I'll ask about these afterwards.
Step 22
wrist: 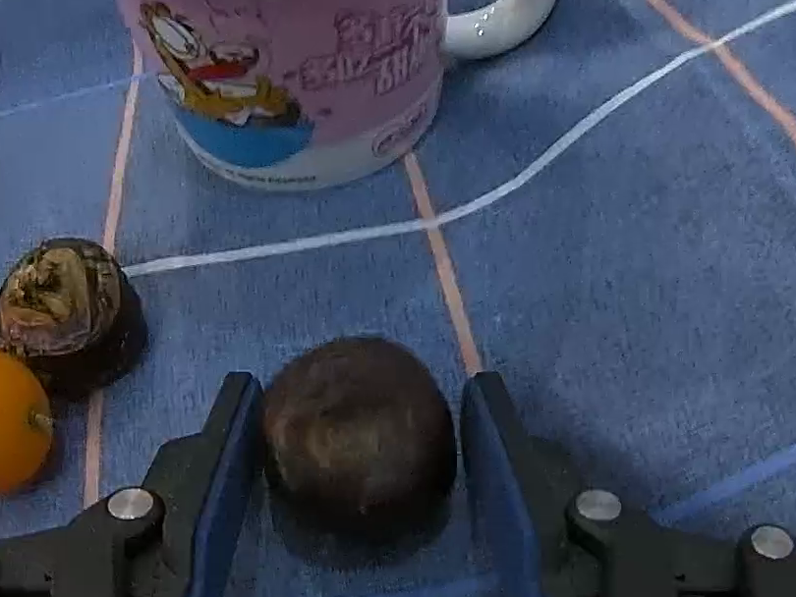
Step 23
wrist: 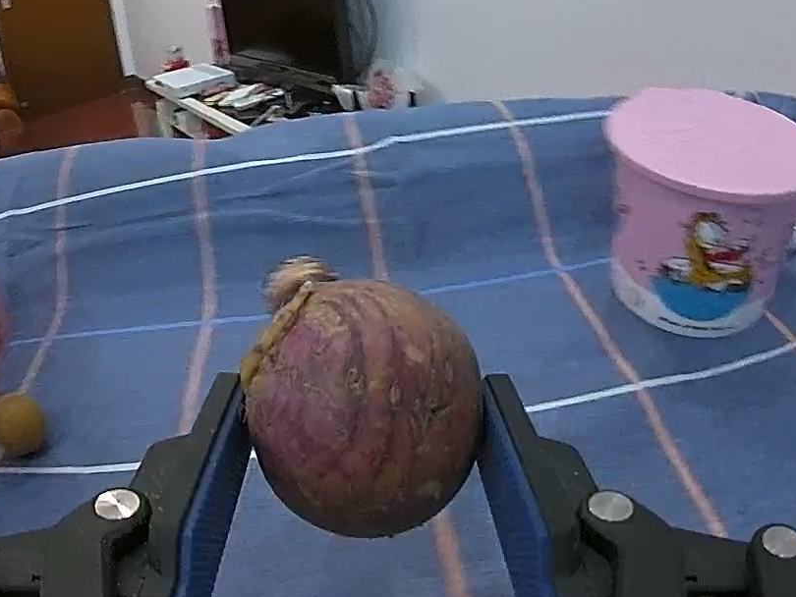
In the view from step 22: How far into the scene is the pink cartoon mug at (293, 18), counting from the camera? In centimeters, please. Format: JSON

{"value_cm": 12.2}

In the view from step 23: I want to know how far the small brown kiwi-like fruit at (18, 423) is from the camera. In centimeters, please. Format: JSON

{"value_cm": 21.0}

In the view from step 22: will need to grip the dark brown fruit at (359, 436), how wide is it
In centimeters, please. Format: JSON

{"value_cm": 3.4}

